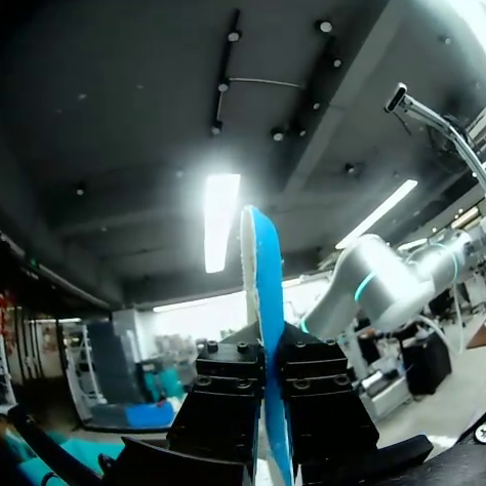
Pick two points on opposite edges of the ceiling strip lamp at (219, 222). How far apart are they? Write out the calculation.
True size ≈ 30.8 cm
Opposite edges: (204, 220), (231, 224)
Size in pixels = √((231 - 204)² + (224 - 220)²) = 27 px
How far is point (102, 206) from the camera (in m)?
2.40
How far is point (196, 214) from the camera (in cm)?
329.1
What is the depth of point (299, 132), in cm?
221.5
